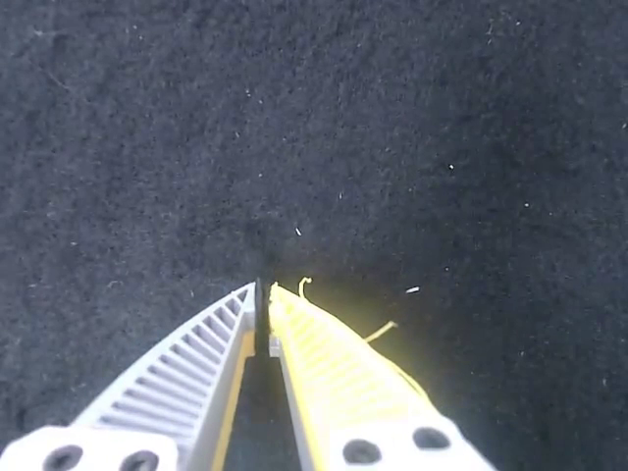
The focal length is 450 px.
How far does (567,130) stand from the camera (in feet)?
0.465

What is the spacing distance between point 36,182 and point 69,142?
14mm

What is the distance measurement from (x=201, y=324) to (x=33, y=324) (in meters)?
0.056

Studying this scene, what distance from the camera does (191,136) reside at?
13.3 centimetres

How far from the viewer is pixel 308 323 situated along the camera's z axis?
10.8 centimetres

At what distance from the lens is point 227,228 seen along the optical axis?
132 millimetres

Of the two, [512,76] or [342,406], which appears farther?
[512,76]

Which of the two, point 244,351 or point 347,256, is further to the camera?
point 347,256

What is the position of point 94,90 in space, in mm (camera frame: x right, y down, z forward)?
(-61, -40, 131)

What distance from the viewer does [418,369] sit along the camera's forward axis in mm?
134

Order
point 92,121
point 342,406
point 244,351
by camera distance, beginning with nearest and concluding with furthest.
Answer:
point 342,406 < point 244,351 < point 92,121

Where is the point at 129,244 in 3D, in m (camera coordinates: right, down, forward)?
(-0.050, 0.005, 0.130)

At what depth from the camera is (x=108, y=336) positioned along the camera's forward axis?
5.05 inches

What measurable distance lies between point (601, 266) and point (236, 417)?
0.396 ft

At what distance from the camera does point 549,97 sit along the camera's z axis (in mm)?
142

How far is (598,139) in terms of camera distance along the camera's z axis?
0.142 metres

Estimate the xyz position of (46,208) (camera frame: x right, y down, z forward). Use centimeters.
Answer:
(-7.4, -0.6, 12.9)

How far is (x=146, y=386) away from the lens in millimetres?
88

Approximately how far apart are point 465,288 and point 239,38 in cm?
10.2

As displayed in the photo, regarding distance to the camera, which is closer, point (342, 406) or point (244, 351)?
point (342, 406)

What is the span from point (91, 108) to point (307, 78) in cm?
6.4

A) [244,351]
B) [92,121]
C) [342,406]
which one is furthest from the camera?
[92,121]

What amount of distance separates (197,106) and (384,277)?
0.076m
